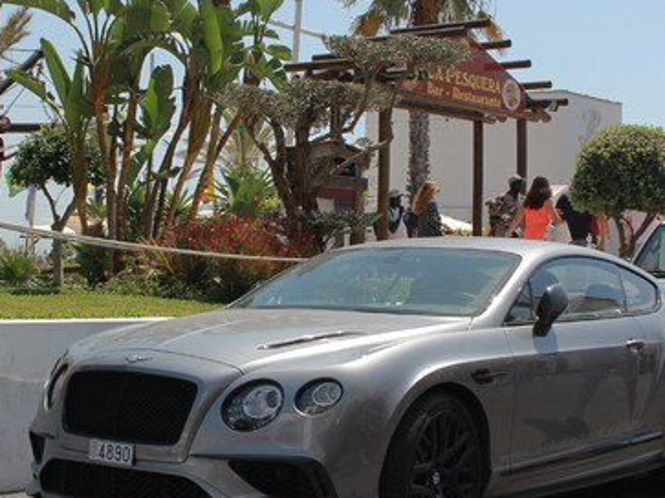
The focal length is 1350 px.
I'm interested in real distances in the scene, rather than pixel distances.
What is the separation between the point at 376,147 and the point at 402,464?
975 cm

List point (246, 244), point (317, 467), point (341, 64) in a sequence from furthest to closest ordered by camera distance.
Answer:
1. point (341, 64)
2. point (246, 244)
3. point (317, 467)

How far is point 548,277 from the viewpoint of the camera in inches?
297

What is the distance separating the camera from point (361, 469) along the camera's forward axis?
591cm

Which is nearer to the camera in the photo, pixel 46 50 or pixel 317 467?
pixel 317 467

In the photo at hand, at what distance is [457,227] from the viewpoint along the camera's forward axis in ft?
76.5

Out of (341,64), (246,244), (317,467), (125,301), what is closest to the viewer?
(317,467)

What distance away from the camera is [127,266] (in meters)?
14.6

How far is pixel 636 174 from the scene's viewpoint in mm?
16220

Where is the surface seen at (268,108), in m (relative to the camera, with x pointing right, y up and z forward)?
(-0.70, 1.54, 14.78)

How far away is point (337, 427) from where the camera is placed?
19.2 feet

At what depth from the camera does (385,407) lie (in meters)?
6.00

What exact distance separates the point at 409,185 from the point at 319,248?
17181 millimetres

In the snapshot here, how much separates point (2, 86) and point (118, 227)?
6.69 m

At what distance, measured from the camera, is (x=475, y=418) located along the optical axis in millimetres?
6597

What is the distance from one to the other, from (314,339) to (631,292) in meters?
2.78

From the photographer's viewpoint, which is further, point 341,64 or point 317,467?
point 341,64

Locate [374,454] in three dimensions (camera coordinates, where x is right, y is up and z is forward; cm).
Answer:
(19, -91, 596)

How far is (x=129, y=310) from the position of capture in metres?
10.6

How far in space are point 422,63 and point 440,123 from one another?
69.5ft

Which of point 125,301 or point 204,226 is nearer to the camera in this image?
point 125,301

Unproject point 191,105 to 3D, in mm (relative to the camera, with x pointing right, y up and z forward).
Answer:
(-1724, 1758, 16410)

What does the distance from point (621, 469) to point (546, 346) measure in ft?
3.44
